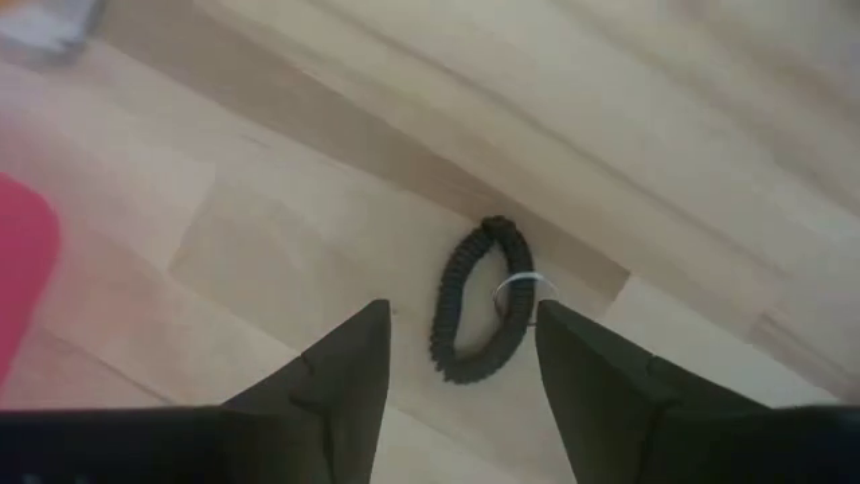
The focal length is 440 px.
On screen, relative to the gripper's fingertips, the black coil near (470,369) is lower.
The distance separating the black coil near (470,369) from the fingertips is 0.068 meters.
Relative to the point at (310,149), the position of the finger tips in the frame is lower.
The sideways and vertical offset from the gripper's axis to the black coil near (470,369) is 0.007 meters right and 0.049 meters down.
